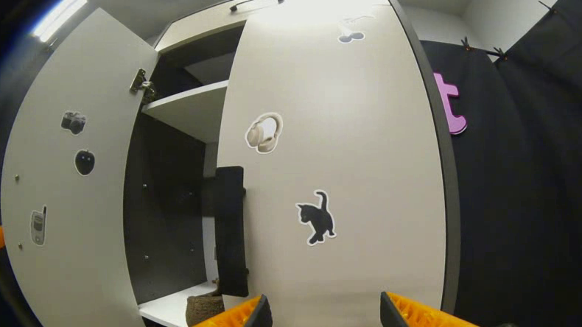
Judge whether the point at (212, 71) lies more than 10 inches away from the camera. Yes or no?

yes

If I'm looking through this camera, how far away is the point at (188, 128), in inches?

21.8 inches

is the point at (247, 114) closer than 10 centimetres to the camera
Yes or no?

no

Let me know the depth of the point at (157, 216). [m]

0.459 metres

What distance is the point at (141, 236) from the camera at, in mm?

398 millimetres

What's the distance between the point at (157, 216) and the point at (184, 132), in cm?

25.3 centimetres

